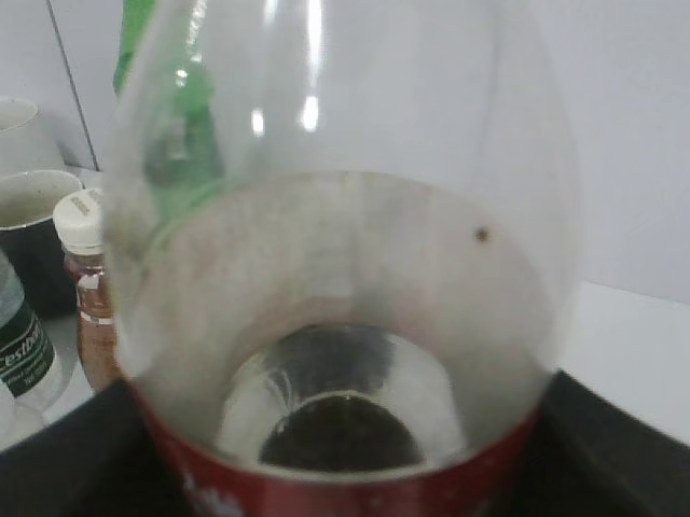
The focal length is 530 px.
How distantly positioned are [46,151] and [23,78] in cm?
8.7

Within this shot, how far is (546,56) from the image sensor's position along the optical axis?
0.36 m

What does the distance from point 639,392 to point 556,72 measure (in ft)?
0.70

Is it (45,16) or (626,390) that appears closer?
(626,390)

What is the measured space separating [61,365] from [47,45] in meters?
0.32

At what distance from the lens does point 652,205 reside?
37.3 centimetres

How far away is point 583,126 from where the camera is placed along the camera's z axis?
0.37 m

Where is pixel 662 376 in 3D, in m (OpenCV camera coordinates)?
(0.202, 0.088, 0.343)

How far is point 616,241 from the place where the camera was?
397 mm

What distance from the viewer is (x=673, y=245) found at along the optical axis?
0.38m

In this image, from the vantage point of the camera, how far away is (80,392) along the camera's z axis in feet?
1.15

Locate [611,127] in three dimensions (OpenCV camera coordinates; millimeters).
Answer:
(178, -75, 359)

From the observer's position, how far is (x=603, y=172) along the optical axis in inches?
14.85

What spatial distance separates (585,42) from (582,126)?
0.183 feet

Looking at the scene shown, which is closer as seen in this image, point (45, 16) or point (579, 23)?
point (579, 23)

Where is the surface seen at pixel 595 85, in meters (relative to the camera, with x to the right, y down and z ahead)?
(0.163, -0.101, 0.351)

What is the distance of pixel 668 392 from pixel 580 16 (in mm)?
242

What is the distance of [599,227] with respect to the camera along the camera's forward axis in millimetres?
398

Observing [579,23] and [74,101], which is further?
[74,101]

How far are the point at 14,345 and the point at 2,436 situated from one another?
5.3cm

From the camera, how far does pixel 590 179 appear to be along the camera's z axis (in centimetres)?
38.4
